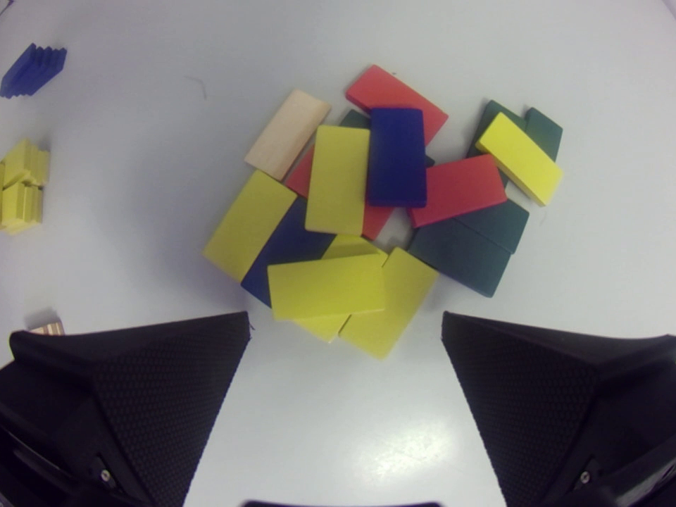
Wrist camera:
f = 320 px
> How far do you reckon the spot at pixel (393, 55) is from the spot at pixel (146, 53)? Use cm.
14.0 centimetres.
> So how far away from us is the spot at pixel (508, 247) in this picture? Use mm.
122 millimetres.
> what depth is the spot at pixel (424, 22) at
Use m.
0.133 metres.
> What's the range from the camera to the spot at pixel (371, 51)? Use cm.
13.2 centimetres.
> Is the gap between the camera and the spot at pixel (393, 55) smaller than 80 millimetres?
Nope.
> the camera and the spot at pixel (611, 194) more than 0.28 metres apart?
Nope.
